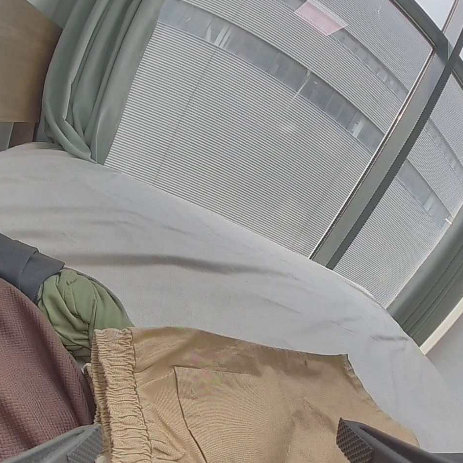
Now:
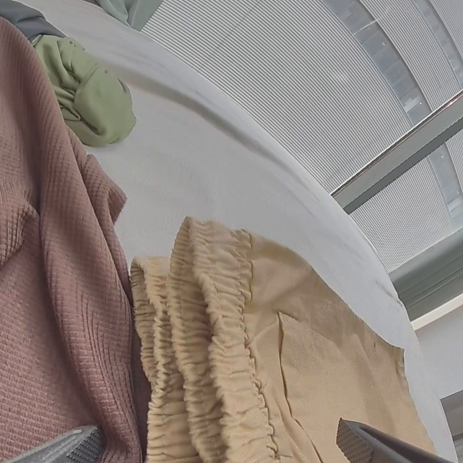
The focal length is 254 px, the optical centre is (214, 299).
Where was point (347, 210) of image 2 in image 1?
[339, 251]
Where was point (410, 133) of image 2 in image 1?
[373, 160]
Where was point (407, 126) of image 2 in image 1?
[366, 154]
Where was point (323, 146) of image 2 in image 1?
[299, 203]
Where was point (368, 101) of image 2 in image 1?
[326, 148]
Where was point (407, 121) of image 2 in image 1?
[366, 151]
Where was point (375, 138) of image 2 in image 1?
[343, 178]
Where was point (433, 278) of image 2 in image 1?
[440, 281]
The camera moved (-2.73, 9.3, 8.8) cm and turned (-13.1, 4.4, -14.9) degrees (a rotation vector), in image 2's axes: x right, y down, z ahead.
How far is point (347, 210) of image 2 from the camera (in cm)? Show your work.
Match in image 1: (339, 251)
Lens distortion: too large to triangulate
Estimated depth ≈ 126.6 cm
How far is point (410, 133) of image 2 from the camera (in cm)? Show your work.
Match in image 1: (373, 160)
Lens distortion: too large to triangulate
Estimated depth ≈ 98.0 cm
